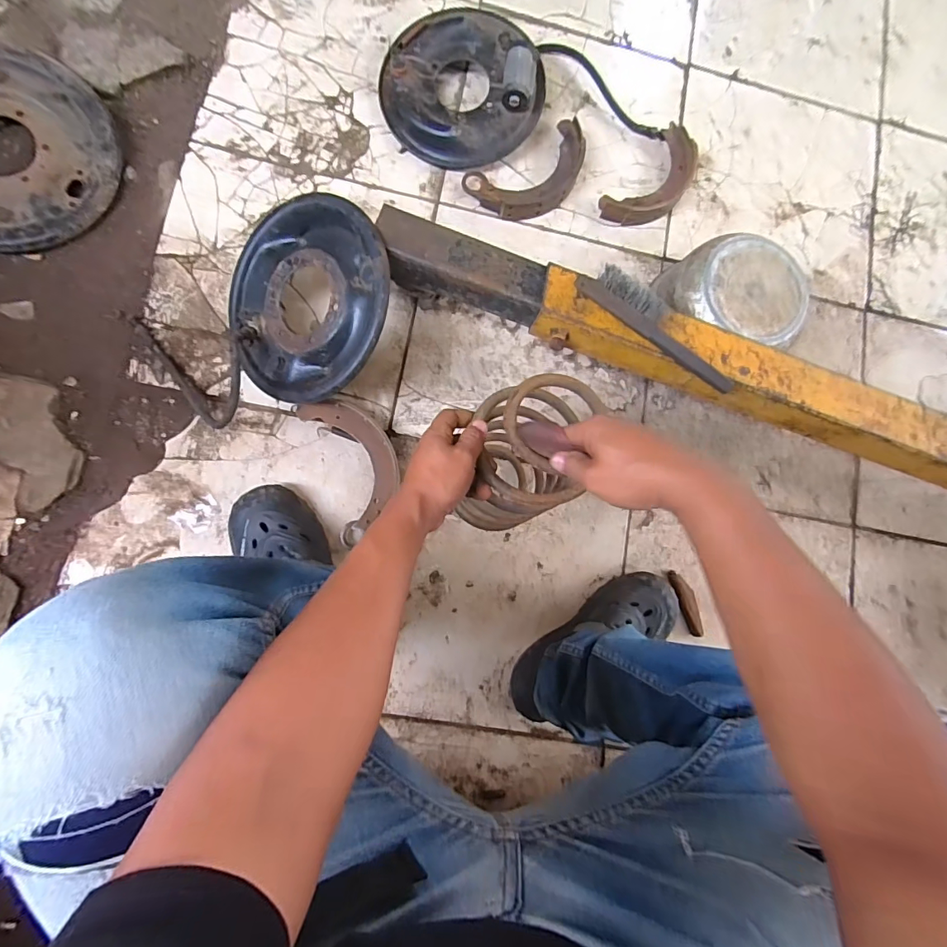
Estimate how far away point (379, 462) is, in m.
0.68
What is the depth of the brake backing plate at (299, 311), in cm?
63.5
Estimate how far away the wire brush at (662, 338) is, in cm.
59.1
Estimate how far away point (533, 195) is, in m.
0.77
